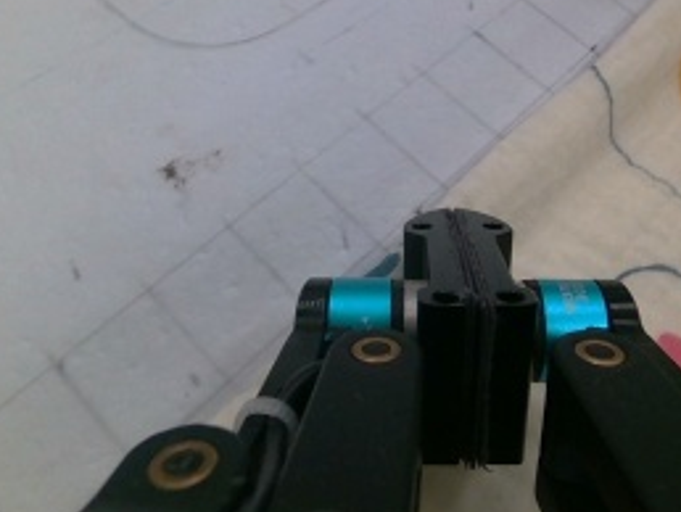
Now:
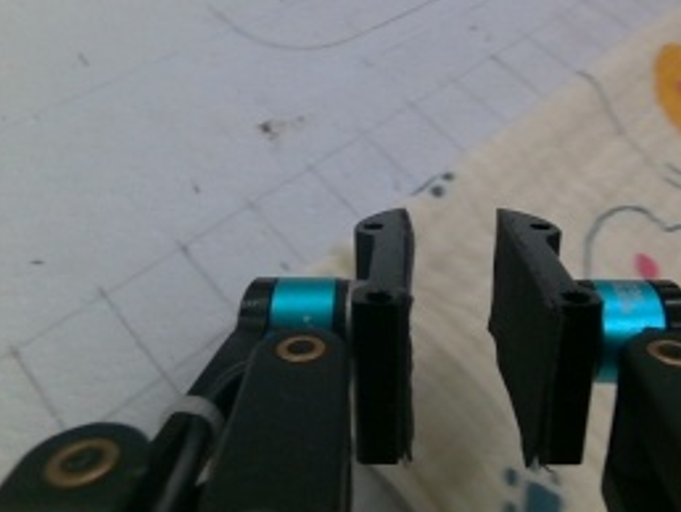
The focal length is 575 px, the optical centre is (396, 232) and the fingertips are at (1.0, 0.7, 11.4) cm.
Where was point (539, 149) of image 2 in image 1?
[538, 175]
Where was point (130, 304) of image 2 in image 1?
out of view
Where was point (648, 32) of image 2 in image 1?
out of view
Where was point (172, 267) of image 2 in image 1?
[43, 396]
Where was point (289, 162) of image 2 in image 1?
[200, 220]
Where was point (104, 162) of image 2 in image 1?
out of view
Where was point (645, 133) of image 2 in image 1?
[668, 151]
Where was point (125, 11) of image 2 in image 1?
out of view
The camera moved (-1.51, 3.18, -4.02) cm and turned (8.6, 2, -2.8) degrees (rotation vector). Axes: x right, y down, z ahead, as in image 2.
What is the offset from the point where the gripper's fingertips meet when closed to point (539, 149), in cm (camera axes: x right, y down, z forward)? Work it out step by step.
Match in image 1: (538, 175)
Lens distortion: small
With the camera's turn undone = (538, 175) rotated by (-8.6, -2, 2.8) degrees = (517, 268)
Shift in y = 268 - 149 = 119 px
Pixels from centre = 268 - 232 = 36 px
Depth = (focal length * move down - pixels from centre * move ahead) / shift = (575 * 3.18 - 36 * (-4.02)) / 119 = (1828.5 - (-144.72)) / 119 = 1973.22 / 119 = 16.6 cm
Right of the camera = (x - centre x) * depth / focal length = (539 - 396) * 16.6 / 575 = 4.1 cm
Down from the camera = (y - centre y) * depth / focal length = (149 - 232) * 16.6 / 575 = -2.4 cm
Offset = (right, down, depth) - fingertips = (4.1, -2.4, 16.6) - (1.0, 0.7, 11.4) = (3.1, -3.1, 5.2) cm
Between the fingers? no
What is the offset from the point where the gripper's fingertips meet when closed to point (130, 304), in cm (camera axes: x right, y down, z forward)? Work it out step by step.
Match in image 1: out of view, so can't triangulate
Depth by eye: about 12.6 cm
Right of the camera = (x - centre x) * depth / focal length = (130 - 396) * 12.6 / 575 = -5.8 cm
Down from the camera = (y - centre y) * depth / focal length = (304 - 232) * 12.6 / 575 = 1.6 cm
Offset = (right, down, depth) - fingertips = (-5.8, 1.6, 12.6) - (1.0, 0.7, 11.4) = (-6.8, 0.9, 1.2) cm
Between the fingers? no
